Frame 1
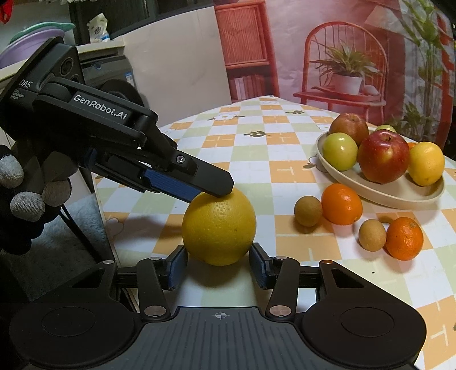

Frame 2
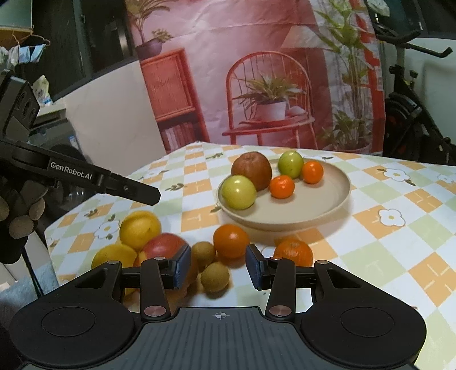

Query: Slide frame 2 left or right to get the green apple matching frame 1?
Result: Right
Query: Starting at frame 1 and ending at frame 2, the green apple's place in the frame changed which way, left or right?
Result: Left
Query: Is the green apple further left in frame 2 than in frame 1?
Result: Yes
